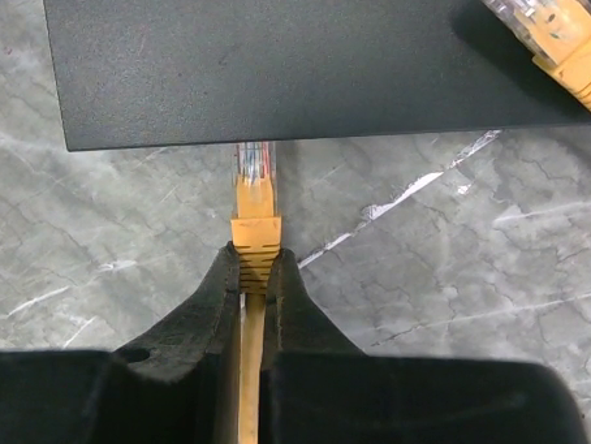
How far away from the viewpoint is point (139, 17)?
109 mm

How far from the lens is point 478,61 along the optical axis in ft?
0.361

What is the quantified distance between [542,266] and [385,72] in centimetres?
8.1

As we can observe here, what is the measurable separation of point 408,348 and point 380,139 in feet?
0.215

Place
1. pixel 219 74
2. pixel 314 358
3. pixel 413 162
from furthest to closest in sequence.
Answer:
pixel 413 162 > pixel 219 74 > pixel 314 358

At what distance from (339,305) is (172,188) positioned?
0.061 meters

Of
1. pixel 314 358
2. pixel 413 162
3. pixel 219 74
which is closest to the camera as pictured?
pixel 314 358

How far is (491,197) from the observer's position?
5.77 inches

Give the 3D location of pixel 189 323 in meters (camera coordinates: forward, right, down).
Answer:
(0.090, -0.019, 0.018)

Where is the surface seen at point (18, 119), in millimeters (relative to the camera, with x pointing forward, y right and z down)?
(141, -79, -29)

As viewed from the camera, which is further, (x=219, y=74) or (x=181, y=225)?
(x=181, y=225)

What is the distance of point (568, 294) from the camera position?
15.5cm

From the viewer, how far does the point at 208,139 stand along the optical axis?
0.118 m

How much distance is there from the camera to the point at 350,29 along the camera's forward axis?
0.109m

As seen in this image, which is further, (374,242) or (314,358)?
(374,242)

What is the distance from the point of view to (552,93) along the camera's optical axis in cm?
11.2

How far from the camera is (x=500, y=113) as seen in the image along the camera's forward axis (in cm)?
11.4

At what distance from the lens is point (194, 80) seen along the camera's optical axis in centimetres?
11.3

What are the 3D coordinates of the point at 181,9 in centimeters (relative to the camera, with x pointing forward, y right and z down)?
(10.8, -2.5, -4.6)

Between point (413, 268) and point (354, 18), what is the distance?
0.076 metres

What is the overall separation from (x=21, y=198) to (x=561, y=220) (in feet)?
0.517

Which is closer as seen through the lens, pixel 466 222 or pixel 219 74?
pixel 219 74
